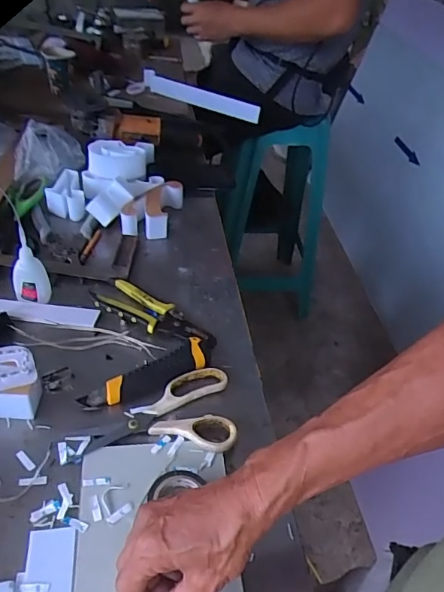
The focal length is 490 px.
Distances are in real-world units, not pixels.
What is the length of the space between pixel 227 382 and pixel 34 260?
0.288 metres

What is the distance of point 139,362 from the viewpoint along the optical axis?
1.892 feet

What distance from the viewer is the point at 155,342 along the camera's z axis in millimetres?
601

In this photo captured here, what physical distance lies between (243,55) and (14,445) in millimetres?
1071

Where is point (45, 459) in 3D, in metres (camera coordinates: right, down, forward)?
(-0.174, 0.161, 0.479)

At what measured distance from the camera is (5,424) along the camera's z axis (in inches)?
19.92

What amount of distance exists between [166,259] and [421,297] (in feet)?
4.271

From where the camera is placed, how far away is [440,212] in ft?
5.319

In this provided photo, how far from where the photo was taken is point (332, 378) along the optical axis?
1.611 m

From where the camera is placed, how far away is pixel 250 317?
183.8 cm

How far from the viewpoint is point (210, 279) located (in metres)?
0.721

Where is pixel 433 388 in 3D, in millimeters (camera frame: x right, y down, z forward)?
(145, 64, 335)

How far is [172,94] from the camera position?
1150mm

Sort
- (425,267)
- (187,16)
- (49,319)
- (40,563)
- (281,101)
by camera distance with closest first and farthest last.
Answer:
(40,563)
(49,319)
(187,16)
(281,101)
(425,267)

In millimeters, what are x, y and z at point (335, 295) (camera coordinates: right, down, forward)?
(431, -1, 1866)

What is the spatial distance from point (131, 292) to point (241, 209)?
3.841ft

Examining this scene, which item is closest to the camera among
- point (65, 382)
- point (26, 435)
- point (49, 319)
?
point (26, 435)

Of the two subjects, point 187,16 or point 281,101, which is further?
point 281,101

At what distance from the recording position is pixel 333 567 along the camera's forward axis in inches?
44.78

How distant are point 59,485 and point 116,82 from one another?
100.1cm

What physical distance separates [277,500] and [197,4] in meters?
1.096

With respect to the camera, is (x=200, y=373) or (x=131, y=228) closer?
(x=200, y=373)

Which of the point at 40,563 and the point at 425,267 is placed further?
the point at 425,267
